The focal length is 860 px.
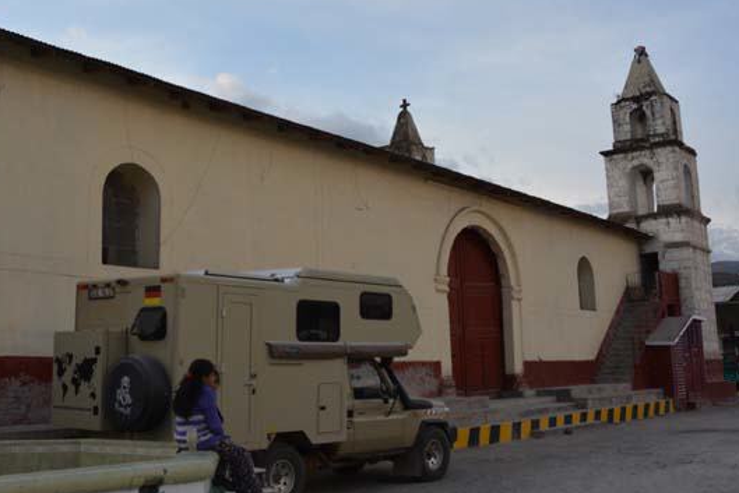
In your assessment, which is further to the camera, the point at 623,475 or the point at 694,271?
the point at 694,271

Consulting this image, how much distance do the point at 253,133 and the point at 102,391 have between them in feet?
22.2

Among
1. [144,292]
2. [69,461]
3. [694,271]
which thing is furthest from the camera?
[694,271]

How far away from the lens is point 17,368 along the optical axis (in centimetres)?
1070

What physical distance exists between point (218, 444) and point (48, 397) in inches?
189

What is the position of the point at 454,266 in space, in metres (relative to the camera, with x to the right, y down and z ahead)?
(1.98, 0.45, 20.05)

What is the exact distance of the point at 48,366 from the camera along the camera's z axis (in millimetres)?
11048

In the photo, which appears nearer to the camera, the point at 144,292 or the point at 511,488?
the point at 144,292

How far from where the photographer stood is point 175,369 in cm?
847

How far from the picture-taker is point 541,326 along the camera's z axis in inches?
876

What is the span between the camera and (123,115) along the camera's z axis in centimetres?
1255

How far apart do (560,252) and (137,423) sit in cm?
1718

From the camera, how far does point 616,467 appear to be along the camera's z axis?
12283mm

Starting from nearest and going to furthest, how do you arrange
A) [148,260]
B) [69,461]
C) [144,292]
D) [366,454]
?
[69,461]
[144,292]
[366,454]
[148,260]

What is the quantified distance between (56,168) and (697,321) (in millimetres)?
20878

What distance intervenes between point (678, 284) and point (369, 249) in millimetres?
14592

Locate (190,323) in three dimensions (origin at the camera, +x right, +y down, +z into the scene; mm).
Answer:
(-1805, 775, 8627)

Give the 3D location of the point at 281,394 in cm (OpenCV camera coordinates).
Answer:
(-97, 163, 946)

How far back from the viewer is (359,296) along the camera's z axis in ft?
34.8

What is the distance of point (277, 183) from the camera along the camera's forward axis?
588 inches

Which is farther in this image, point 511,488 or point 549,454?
point 549,454

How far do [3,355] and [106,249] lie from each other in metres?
2.55

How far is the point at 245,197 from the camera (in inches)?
562
